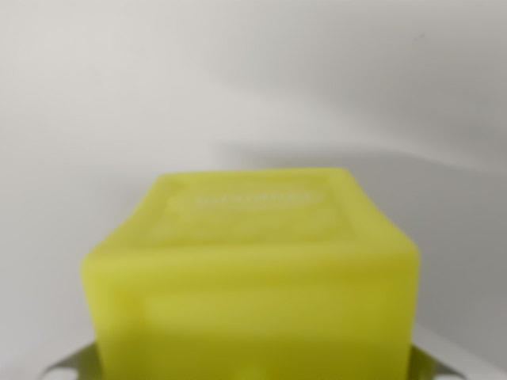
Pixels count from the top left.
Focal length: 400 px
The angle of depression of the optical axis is 74 degrees.
